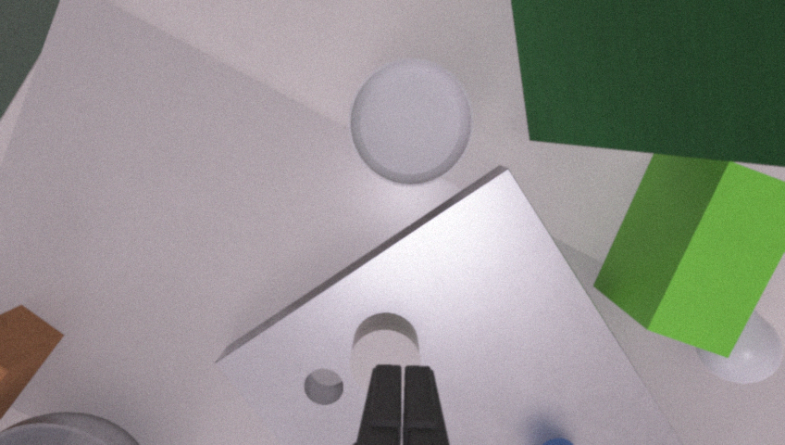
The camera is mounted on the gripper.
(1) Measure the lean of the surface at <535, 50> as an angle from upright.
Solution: about 0 deg
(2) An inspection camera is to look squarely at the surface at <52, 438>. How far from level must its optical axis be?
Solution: about 53 deg
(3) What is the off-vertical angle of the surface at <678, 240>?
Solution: about 0 deg
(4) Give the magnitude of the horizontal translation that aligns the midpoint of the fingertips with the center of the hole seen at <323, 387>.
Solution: about 2.5 inches
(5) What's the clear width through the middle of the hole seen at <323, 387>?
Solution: about 0.8 inches
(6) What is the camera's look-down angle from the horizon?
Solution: about 79 deg
